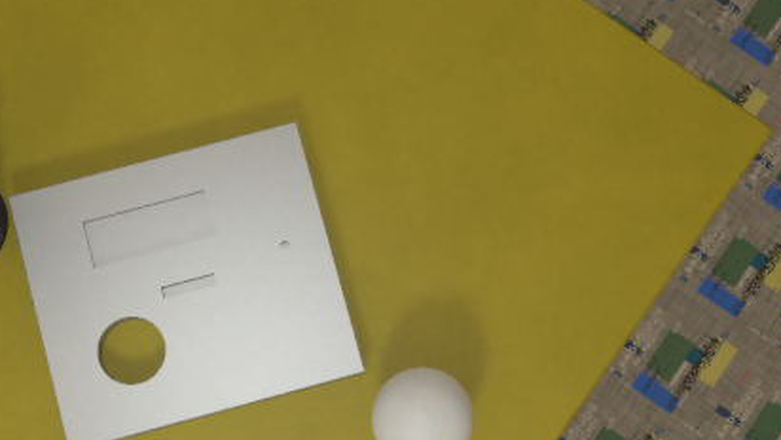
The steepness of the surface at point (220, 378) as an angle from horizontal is 0°.
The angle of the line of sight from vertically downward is 12°.
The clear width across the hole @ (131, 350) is 39 mm.
